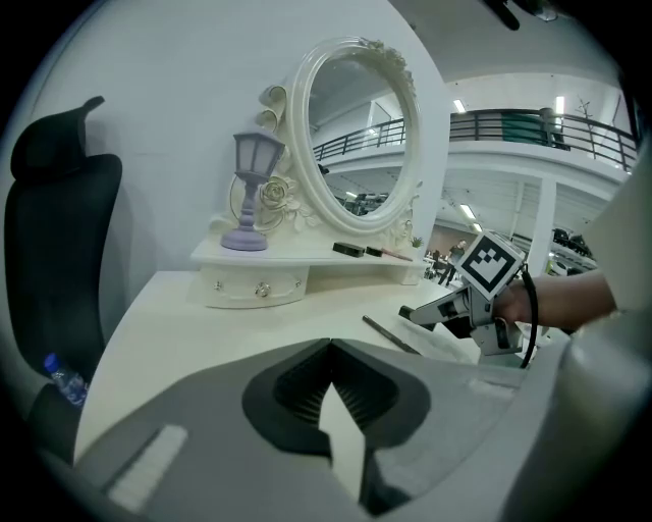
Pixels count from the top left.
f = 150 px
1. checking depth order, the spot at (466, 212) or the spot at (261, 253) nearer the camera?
Out of the spot at (466, 212) and the spot at (261, 253), closest to the camera is the spot at (261, 253).
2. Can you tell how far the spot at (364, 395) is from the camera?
The photo places the spot at (364, 395) at a depth of 6.9 cm.
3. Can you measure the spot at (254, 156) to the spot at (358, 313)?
The segment joining the spot at (254, 156) and the spot at (358, 313) has a length of 30.9 cm.
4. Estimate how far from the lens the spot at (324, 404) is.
The spot at (324, 404) lies at roughly 11.5 cm from the camera.
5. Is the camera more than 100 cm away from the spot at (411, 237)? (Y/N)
N
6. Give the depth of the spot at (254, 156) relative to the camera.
The photo places the spot at (254, 156) at a depth of 17.1 cm.
